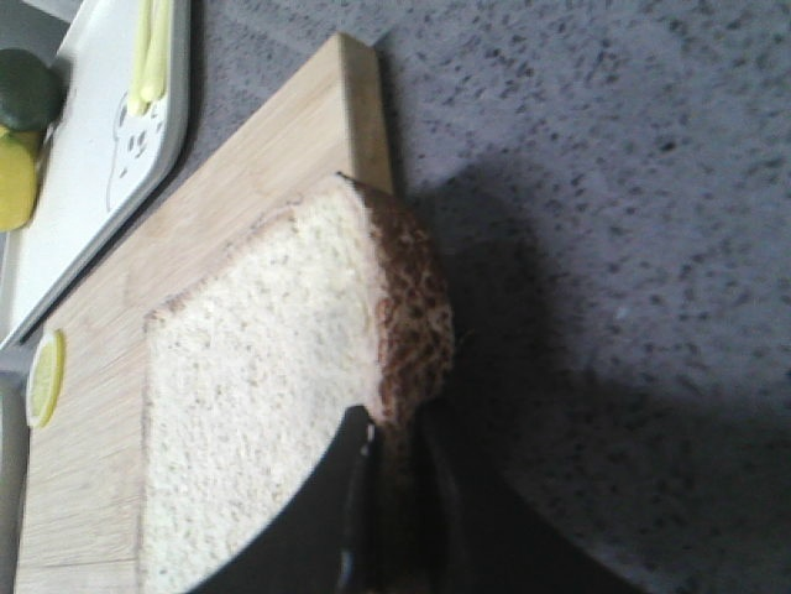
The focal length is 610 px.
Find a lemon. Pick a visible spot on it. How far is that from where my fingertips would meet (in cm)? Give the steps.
Where the fingertips would meet: at (407, 450), depth ≈ 11.7 cm
Lemon: at (45, 376), depth ≈ 36.7 cm
Forward = object depth - fingertip depth = 36.7 - 11.7 = 25.0 cm
Right of the fingertips ≈ -21.0 cm
Down from the fingertips ≈ 2.4 cm
Total distance = √(forward² + right² + down²) = √(25.0² + (-21.0)² + 2.4²) = 32.7 cm
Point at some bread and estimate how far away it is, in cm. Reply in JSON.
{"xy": [319, 318], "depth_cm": 13.7}
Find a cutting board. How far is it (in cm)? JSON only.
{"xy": [319, 129], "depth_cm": 19.4}
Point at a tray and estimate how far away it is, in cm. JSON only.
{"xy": [111, 157], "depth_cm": 41.0}
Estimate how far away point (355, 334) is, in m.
0.126
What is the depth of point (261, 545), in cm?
7.1
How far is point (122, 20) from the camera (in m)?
0.454
